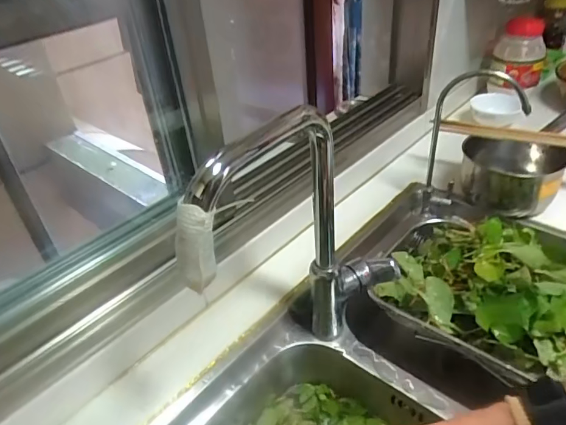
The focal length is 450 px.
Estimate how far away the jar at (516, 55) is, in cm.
104.3
